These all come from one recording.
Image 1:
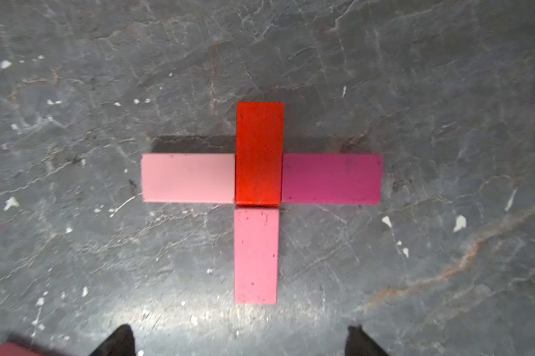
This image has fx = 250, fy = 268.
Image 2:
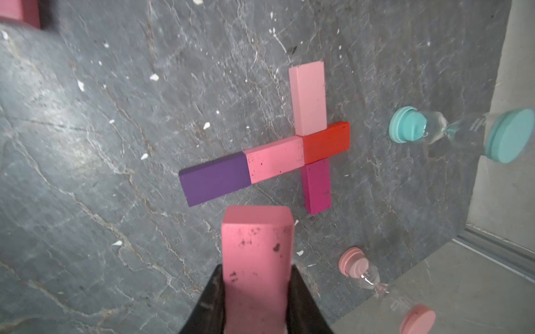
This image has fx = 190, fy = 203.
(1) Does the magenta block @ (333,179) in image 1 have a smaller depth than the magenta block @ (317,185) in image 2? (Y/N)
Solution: Y
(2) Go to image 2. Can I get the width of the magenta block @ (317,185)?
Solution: Approximately 3.2 centimetres
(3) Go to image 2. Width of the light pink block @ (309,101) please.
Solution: Approximately 3.3 centimetres
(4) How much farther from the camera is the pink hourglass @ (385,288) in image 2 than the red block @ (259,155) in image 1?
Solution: 7.9 centimetres
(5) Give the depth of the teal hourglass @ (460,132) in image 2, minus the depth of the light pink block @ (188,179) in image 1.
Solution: 2.4 centimetres
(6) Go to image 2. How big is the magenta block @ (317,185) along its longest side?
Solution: Approximately 5.8 centimetres
